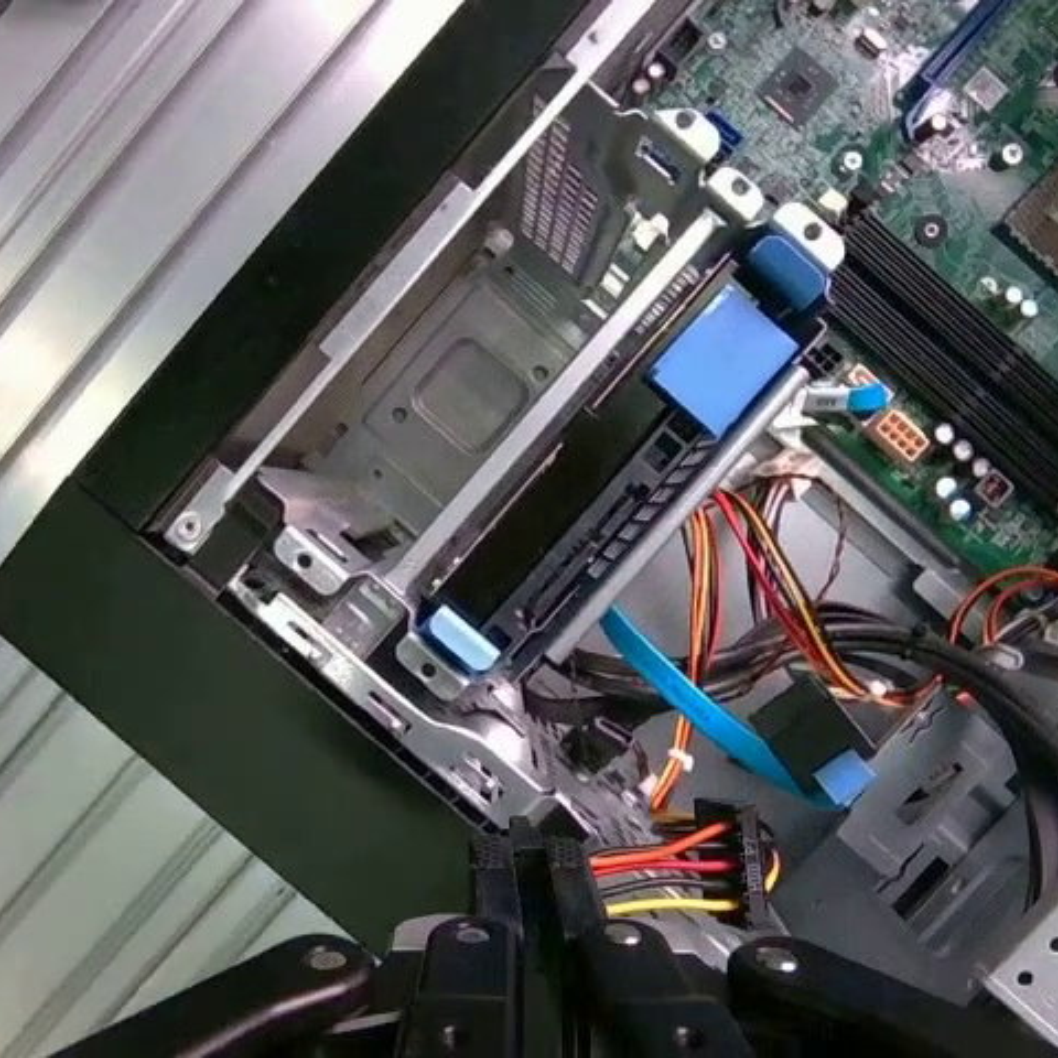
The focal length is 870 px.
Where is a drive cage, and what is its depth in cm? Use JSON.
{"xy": [430, 419], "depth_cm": 34.0}
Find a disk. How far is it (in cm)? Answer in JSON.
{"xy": [618, 530], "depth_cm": 19.7}
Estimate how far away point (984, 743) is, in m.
0.28
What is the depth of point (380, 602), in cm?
19.5
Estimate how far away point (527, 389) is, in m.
0.34
